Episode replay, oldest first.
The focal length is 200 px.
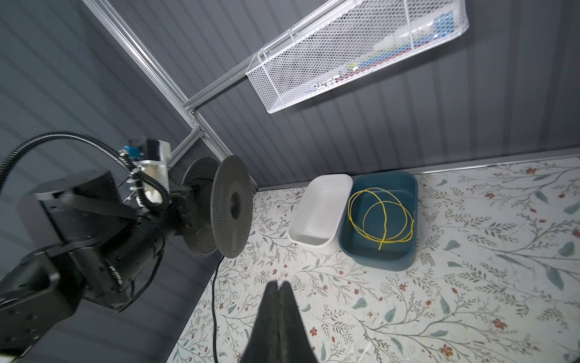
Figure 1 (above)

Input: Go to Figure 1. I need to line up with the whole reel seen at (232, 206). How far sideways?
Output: Left: 94 mm
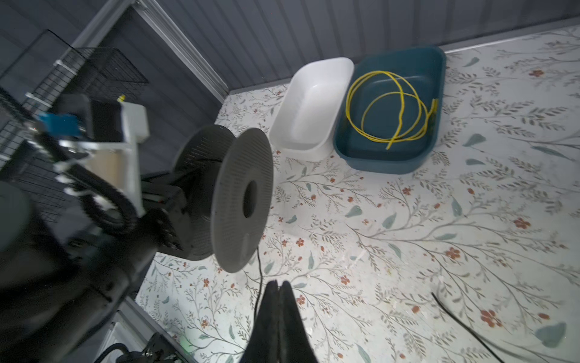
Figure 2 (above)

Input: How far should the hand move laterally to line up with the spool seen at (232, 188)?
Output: Left: 54 mm
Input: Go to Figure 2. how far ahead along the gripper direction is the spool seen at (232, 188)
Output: Around 152 mm
